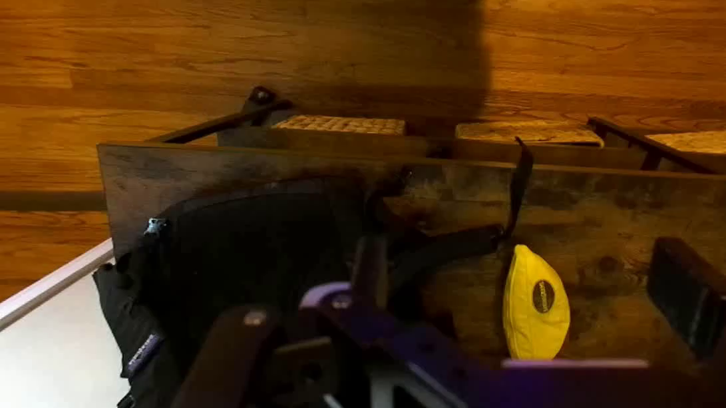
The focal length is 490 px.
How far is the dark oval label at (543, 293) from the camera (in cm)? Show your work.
Physical size ≈ 4.8 cm
Endpoints: (543, 279), (543, 313)
Size in the image = 313 − 279 = 34 px
Depth = focal length × physical size ÷ size in the image = 490 × 4.8 ÷ 34 = 69.2 cm
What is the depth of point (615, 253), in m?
0.691
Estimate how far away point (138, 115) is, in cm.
142.7
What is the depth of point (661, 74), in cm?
138.7
